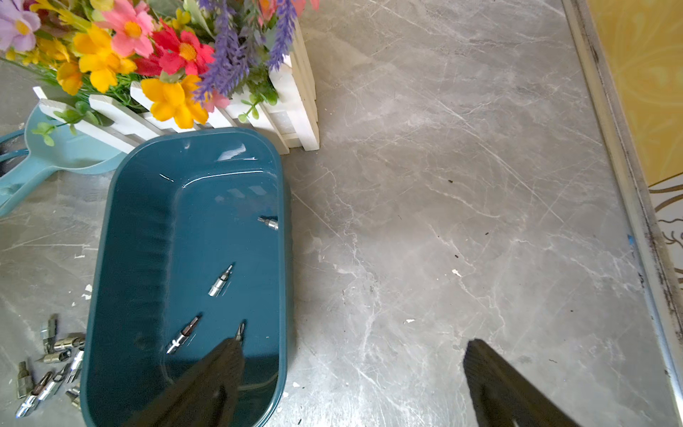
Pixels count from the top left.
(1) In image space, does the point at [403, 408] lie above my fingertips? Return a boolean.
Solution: False
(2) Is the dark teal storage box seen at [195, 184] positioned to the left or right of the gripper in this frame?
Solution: Left
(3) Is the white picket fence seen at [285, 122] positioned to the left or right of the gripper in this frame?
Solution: Left
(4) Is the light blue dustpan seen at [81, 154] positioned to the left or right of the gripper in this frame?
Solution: Left
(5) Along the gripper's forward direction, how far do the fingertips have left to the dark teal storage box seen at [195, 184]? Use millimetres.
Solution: 208 millimetres
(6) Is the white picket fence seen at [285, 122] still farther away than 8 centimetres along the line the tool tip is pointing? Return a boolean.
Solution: True
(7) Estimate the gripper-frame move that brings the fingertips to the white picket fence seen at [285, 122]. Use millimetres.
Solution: 68 millimetres left, 56 millimetres up, 198 millimetres forward
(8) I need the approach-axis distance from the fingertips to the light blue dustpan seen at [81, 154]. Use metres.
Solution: 0.241 metres
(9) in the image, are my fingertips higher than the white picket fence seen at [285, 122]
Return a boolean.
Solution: False
